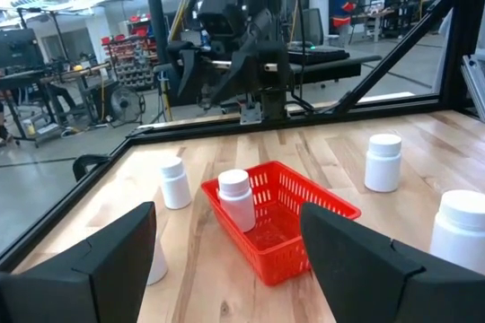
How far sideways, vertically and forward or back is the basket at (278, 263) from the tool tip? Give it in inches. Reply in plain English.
It needs 2.2 inches to the right, 4.5 inches down and 4.6 inches forward.

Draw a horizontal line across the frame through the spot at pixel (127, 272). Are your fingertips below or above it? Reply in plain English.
The fingertips appear above the spot at pixel (127, 272) in the frame.

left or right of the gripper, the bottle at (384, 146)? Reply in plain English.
Going by the photo, right.

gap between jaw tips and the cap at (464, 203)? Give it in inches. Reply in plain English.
Looks like 9.5 inches.

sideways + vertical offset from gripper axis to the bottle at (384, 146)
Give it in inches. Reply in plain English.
The alignment correction needed for the bottle at (384, 146) in the tool frame is 8.5 inches to the right and 1.9 inches down.

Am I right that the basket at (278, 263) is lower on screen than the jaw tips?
Yes.

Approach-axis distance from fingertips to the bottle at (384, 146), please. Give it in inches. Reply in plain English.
The bottle at (384, 146): 9.9 inches.

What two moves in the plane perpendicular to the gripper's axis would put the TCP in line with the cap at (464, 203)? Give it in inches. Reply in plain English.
The alignment correction needed for the cap at (464, 203) in the gripper's frame is 8.0 inches to the right and 2.2 inches down.

